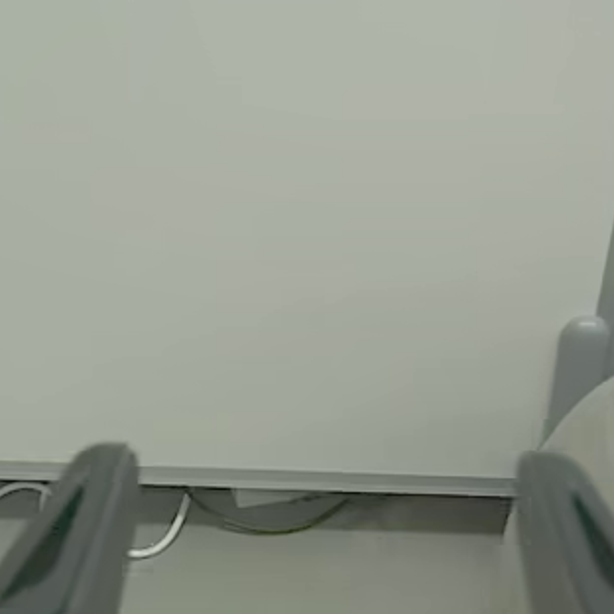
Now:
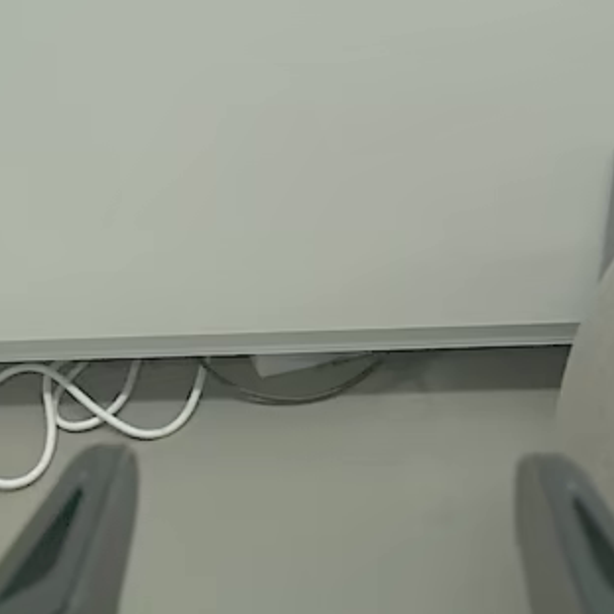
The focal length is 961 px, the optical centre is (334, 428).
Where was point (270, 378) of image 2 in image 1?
[247, 509]
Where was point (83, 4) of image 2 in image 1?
[120, 187]
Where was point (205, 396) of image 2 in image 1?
[188, 522]
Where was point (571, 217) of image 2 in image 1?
[521, 387]
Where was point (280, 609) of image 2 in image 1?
out of view
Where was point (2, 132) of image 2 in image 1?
[36, 283]
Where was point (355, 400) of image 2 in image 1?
[323, 533]
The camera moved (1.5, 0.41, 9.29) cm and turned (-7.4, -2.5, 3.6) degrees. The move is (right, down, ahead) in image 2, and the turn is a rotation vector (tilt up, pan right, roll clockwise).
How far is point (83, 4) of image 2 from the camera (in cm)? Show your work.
In image 1: (120, 187)
Lens distortion: small
Without the rotation = (120, 187) rotated by (7.4, 2.5, -3.6) degrees = (137, 66)
Shift in y = 66 - 4 = 62 px
Pixels from centre = 66 - 428 = -362 px
Depth = (focal length * move down - pixels from centre * move ahead) / shift = (961 * 0.41 - (-362) * 9.29) / 62 = (394.01 - (-3362.98)) / 62 = 3756.99 / 62 = 60.6 cm
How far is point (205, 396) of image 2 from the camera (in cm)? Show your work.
In image 1: (188, 522)
Lens distortion: small
Without the rotation = (188, 522) rotated by (7.4, 2.5, -3.6) degrees = (234, 405)
Shift in x = 234 - 205 = 29 px
Pixels from centre = 234 - 334 = -100 px
Depth = (focal length * move right - pixels from centre * move ahead) / shift = (961 * 1.5 - (-100) * 9.29) / 29 = (1441.5 - (-929)) / 29 = 2370.5 / 29 = 81.7 cm
